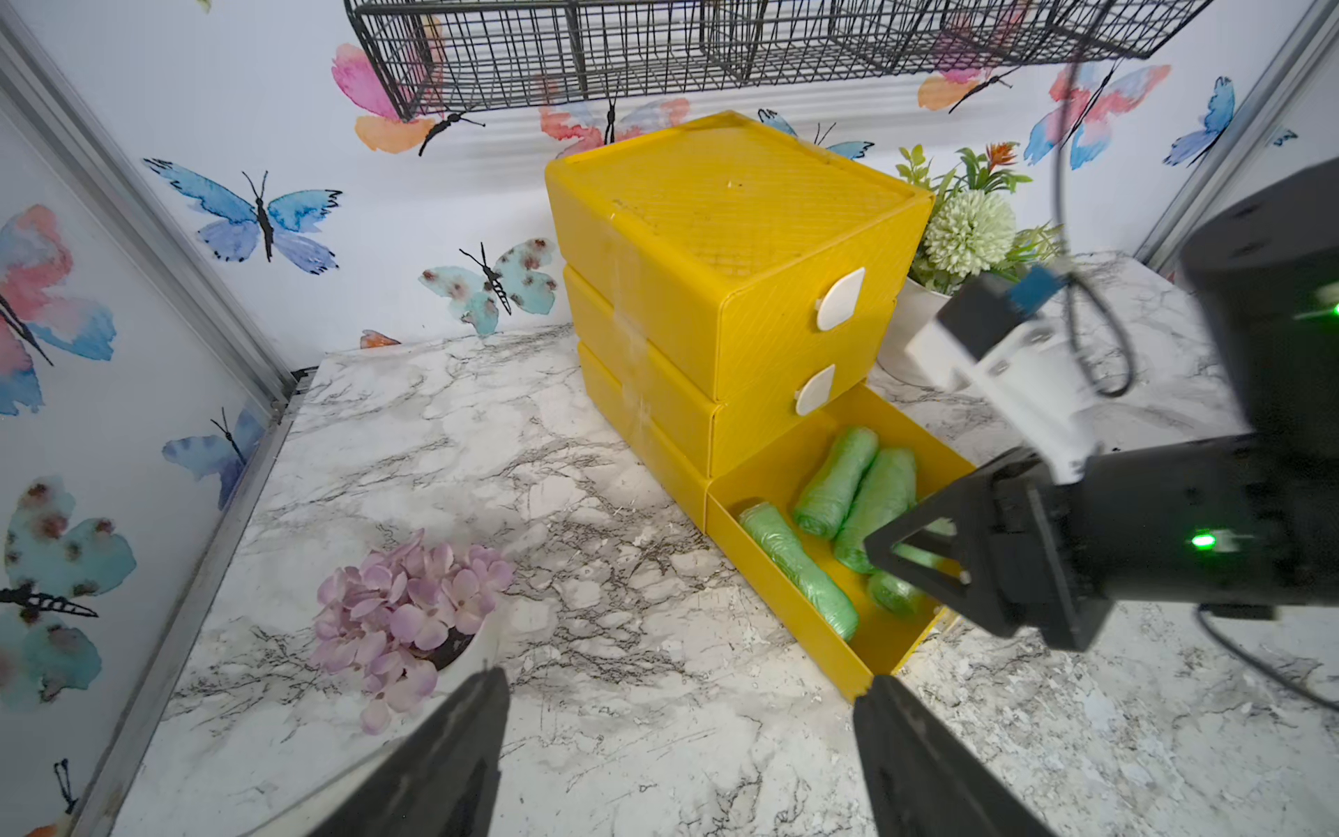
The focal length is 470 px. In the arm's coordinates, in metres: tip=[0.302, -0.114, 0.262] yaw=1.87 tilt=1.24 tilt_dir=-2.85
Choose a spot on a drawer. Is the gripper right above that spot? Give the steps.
Drawer: pixel (718, 222)
Going straight down, the gripper lands at: (673, 834)
Gap right in the picture ≈ 0.026 m
Gap up in the picture ≈ 0.251 m
Picture right, in the arm's axes = (cos(yaw), sin(yaw)) = (cos(1.87), sin(1.87)) = (-0.295, 0.956)
Picture up, in the arm's axes = (-sin(yaw), cos(yaw)) = (-0.956, -0.295)
Move = gap right × picture right + gap up × picture up = 0.026 × (-0.295, 0.956) + 0.251 × (-0.956, -0.295) = (-0.248, -0.049) m
Target = tip + move = (0.302, -0.114) + (-0.248, -0.049) = (0.054, -0.163) m
Distance to move = √((-0.248)² + (-0.049)²) = 0.253 m
Lined up (within 0.02 m)? 0.253 ≥ 0.02, so no
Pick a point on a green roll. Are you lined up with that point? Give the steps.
Green roll: pixel (764, 524)
Going straight down, the gripper lands at: (673, 834)
Gap right in the picture ≈ 0.068 m
Gap up in the picture ≈ 0.165 m
Picture right, in the arm's axes = (cos(yaw), sin(yaw)) = (cos(1.87), sin(1.87)) = (-0.295, 0.956)
Picture up, in the arm's axes = (-sin(yaw), cos(yaw)) = (-0.956, -0.295)
Move = gap right × picture right + gap up × picture up = 0.068 × (-0.295, 0.956) + 0.165 × (-0.956, -0.295) = (-0.178, 0.016) m
Target = tip + move = (0.302, -0.114) + (-0.178, 0.016) = (0.124, -0.098) m
Distance to move = √((-0.178)² + 0.016²) = 0.179 m
Lined up (within 0.02 m)? 0.179 ≥ 0.02, so no
